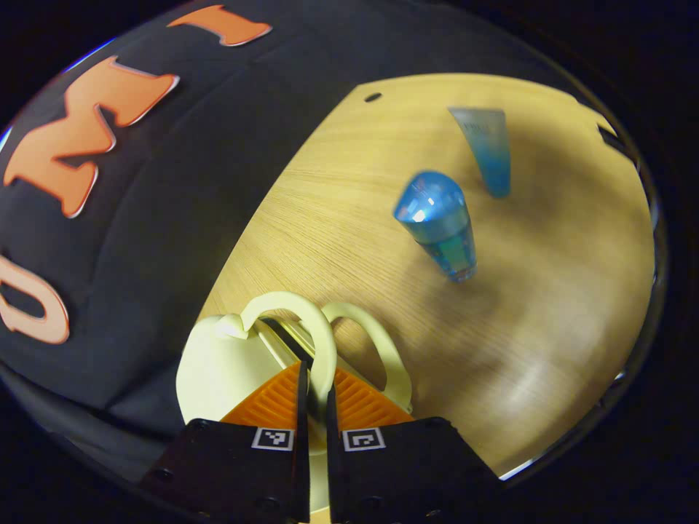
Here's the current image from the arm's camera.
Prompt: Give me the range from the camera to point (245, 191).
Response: Around 0.522m

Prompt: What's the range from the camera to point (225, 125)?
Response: Around 0.392m

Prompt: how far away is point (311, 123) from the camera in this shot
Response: Around 0.547m

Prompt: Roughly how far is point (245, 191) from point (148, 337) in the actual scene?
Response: Around 0.561m

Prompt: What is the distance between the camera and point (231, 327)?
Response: Around 0.185m

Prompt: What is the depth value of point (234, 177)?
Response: Around 0.481m

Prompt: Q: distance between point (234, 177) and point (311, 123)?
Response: Around 0.285m

